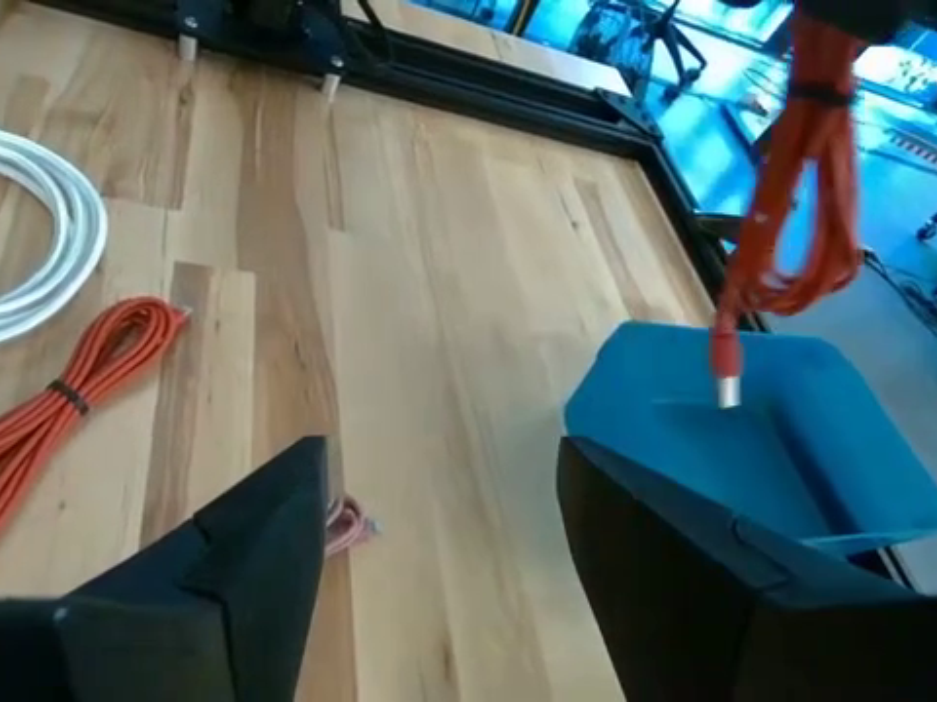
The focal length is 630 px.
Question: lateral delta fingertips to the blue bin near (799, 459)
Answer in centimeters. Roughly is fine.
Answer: right 26

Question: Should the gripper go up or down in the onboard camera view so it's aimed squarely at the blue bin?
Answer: down

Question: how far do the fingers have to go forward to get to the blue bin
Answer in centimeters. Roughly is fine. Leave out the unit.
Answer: 27

